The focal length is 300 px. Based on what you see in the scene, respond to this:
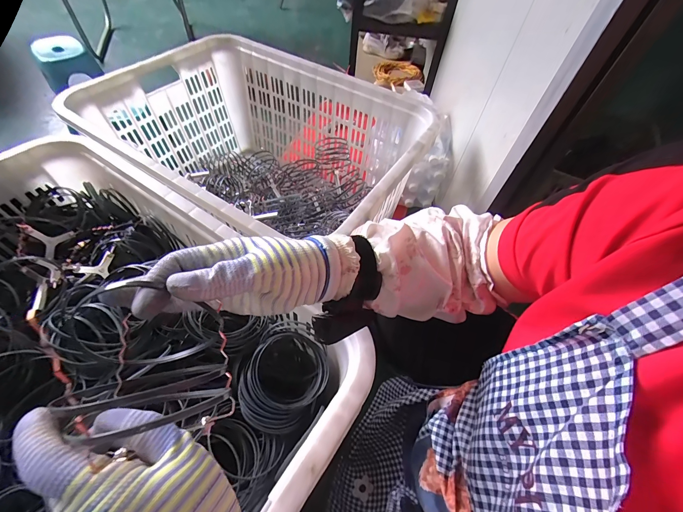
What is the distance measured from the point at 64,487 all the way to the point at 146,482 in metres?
0.040

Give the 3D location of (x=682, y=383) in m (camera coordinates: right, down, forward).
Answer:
(0.184, 0.068, 0.161)

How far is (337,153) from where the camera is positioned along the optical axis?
3.157 feet

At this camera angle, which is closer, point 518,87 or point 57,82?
point 518,87

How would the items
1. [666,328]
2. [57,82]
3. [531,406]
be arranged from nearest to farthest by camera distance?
[666,328] → [531,406] → [57,82]

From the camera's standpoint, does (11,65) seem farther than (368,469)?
Yes

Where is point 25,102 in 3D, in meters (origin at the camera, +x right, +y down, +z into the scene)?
(-1.508, -0.730, 1.427)

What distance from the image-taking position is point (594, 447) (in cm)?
17.3

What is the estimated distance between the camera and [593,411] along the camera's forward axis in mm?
179

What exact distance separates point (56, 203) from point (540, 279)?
0.910 m

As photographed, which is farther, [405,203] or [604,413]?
[405,203]

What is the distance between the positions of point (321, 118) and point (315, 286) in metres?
0.851

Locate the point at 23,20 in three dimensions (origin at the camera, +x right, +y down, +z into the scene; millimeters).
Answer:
(-1912, -1414, 1795)

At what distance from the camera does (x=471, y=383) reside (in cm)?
38.8

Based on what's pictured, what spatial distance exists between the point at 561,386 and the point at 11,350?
672 millimetres

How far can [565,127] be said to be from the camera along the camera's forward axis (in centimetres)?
55.9

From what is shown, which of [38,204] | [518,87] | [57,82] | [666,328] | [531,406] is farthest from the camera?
[57,82]

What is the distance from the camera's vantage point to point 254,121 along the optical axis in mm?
1121

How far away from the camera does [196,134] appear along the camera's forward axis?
1.037 metres

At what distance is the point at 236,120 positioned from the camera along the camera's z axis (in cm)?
112.5

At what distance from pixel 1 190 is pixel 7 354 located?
364mm

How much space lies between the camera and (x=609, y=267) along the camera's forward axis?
19.1 centimetres

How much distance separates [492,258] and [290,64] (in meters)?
0.879
